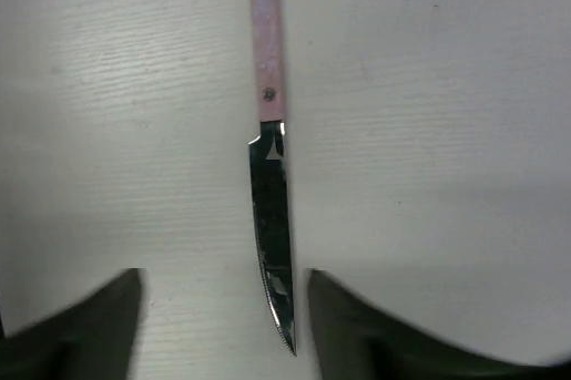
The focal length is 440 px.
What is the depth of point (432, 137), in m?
0.200
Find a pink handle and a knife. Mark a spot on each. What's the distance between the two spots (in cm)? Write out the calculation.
Pink handle: pixel (266, 36), depth ≈ 20.2 cm
Knife: pixel (266, 150), depth ≈ 21.0 cm
Offset across the image ≈ 5.2 cm
Depth offset = 21.0 - 20.2 = 0.8 cm
Total distance = sqrt(offset across the image^2 + depth offset^2) = sqrt(5.2^2 + 0.8^2) = 5.3 cm
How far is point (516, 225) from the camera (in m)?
0.201
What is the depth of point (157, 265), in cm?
23.2
